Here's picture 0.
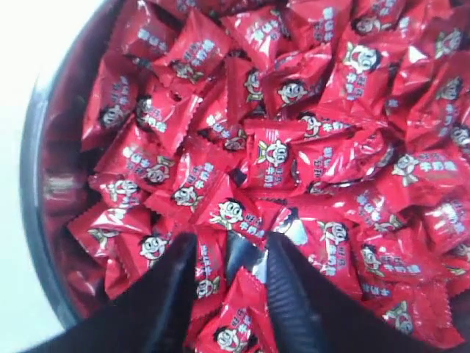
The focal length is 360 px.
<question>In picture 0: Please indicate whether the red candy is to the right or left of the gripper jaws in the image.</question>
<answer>left</answer>
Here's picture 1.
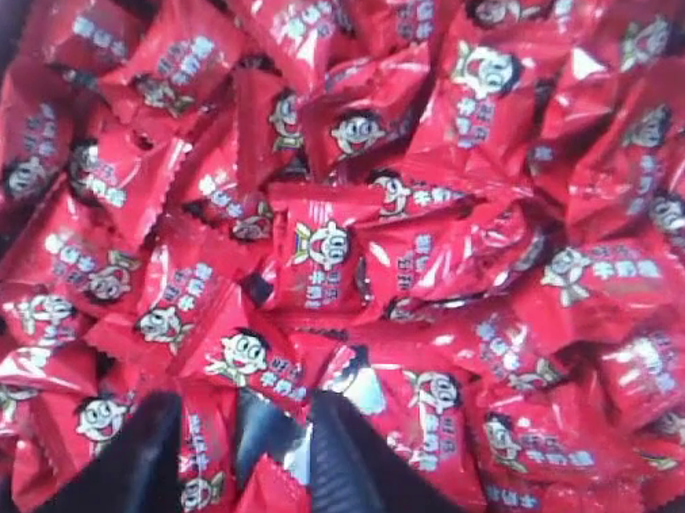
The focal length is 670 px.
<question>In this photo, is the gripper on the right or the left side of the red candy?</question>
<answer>right</answer>
